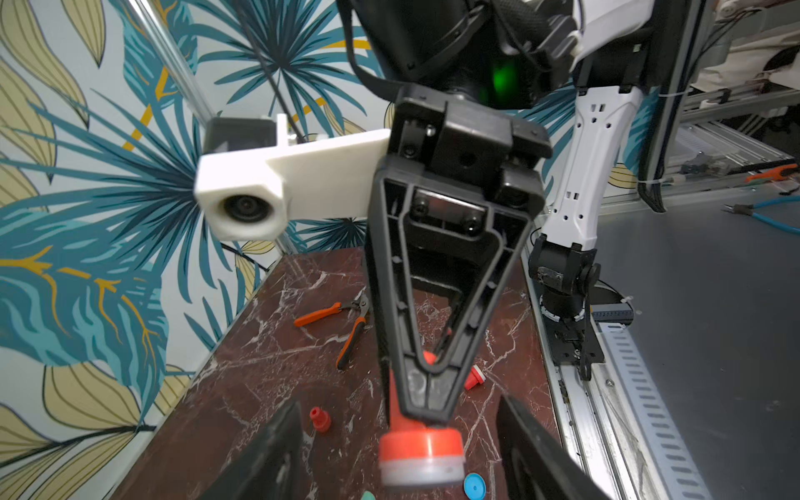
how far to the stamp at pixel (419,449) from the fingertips Roughly 0.7 inches.
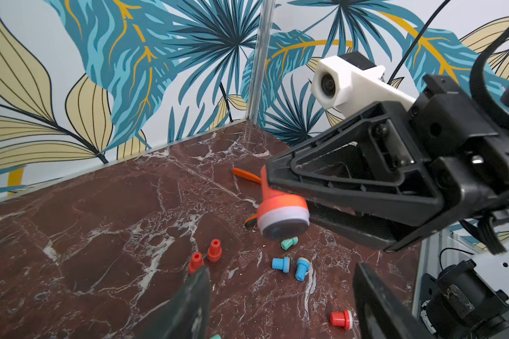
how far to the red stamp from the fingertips Roughly 0.9 inches.
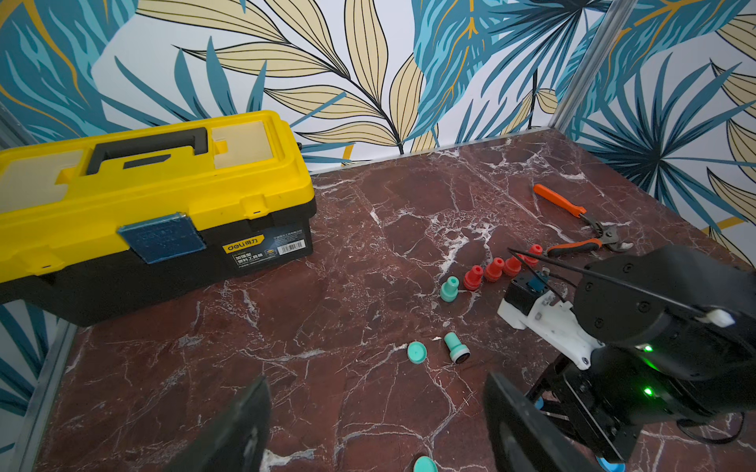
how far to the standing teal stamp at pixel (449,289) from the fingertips Roughly 13.1 inches.
